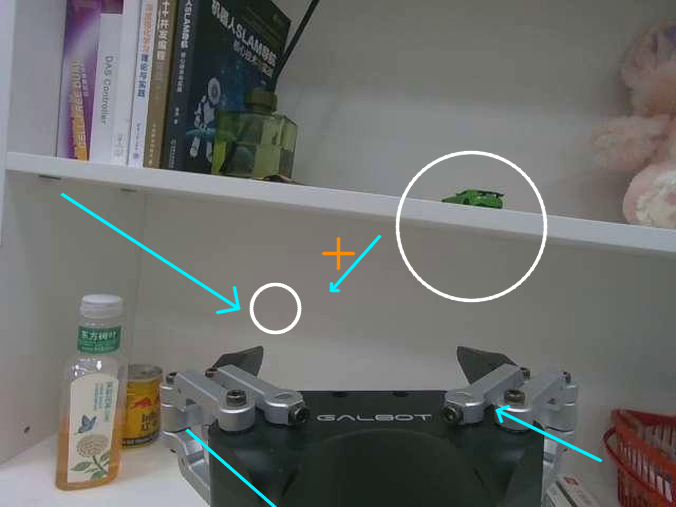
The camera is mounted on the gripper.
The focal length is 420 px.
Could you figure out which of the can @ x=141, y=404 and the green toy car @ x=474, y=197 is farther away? can
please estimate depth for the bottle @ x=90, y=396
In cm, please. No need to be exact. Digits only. 43
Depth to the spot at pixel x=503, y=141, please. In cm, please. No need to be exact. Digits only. 57
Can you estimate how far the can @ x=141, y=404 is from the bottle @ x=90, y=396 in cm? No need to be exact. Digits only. 10
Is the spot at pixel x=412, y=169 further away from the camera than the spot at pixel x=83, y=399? Yes
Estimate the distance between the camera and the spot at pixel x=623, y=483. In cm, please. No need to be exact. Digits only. 50
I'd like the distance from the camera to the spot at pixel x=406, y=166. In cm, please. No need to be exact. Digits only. 60
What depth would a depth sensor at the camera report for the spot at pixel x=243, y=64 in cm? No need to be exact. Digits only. 53
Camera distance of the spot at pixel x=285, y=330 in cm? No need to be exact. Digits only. 63
